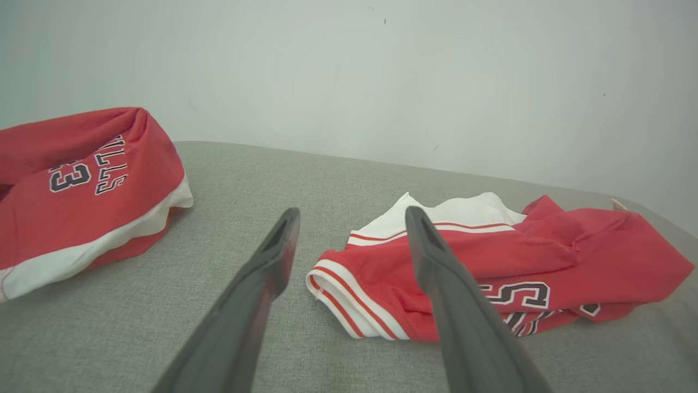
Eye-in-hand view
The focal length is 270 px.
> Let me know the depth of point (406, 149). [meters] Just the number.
0.674
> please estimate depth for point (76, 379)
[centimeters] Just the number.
15.6
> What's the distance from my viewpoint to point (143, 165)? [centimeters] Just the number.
20.9
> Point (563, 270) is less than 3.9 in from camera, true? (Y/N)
N
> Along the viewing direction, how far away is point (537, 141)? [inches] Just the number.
26.5
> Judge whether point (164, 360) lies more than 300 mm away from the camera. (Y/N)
N
